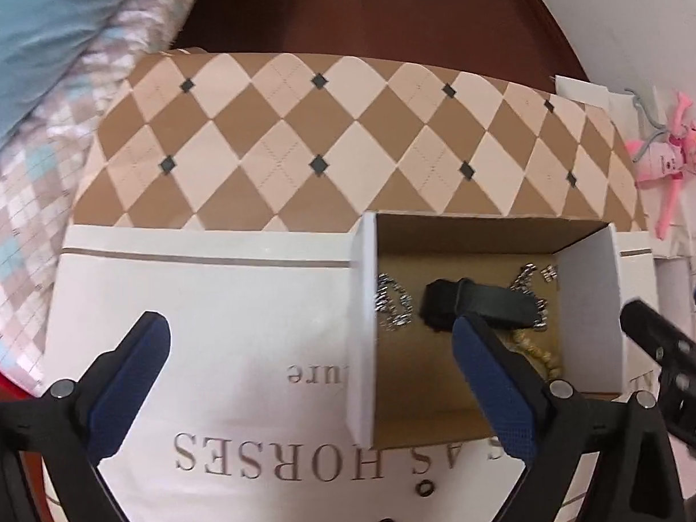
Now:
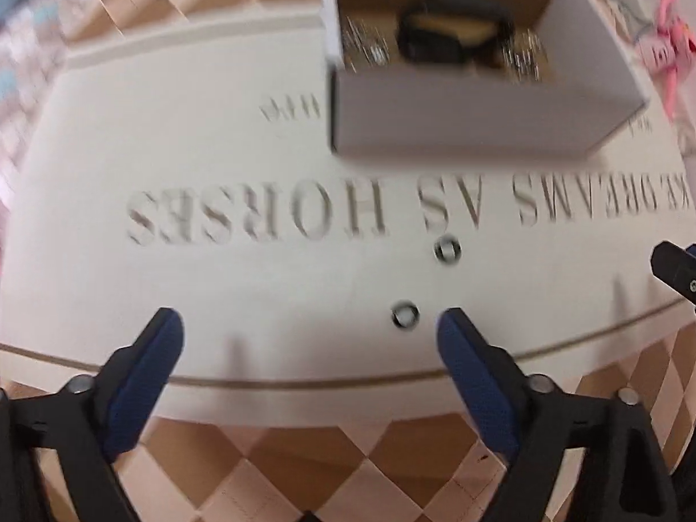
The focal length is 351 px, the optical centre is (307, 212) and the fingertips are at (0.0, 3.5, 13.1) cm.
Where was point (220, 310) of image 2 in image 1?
[250, 521]
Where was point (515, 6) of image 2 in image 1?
[543, 246]
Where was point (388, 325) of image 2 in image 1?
out of view
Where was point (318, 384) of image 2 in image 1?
out of view
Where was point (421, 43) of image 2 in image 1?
[444, 318]
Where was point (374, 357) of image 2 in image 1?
out of view
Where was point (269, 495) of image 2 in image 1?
out of view
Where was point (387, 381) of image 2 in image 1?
out of view
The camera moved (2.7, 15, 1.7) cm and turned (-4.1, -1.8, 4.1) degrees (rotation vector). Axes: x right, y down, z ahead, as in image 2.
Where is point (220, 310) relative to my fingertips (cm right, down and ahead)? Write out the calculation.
In image 1: (250, 521)
Lens distortion: too large to triangulate
Depth ~ 16.7 cm
Right of the camera ~ -4.4 cm
Down from the camera ~ 4.9 cm
Offset = (right, down, depth) - fingertips = (-4.4, 4.9, 16.7) - (0.0, 3.5, 13.1) = (-4.4, 1.4, 3.6) cm
Between the fingers? no
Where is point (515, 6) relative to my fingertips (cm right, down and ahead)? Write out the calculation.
In image 1: (543, 246)
Lens distortion: too large to triangulate
Depth ~ 19.4 cm
Right of the camera ~ 15.6 cm
Down from the camera ~ -15.4 cm
Offset = (right, down, depth) - fingertips = (15.6, -15.4, 19.4) - (0.0, 3.5, 13.1) = (15.6, -18.9, 6.3) cm
Between the fingers? no
